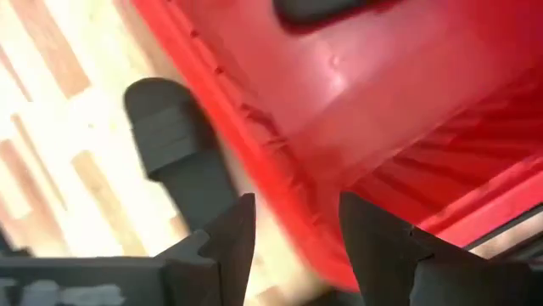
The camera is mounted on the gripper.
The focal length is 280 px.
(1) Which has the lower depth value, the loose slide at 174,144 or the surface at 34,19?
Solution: the loose slide at 174,144
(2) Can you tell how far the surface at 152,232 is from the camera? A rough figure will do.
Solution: 39 centimeters
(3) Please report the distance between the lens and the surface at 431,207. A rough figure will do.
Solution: 19 centimeters
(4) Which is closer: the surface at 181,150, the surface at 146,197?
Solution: the surface at 181,150
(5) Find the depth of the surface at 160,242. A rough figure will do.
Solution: 39 centimeters
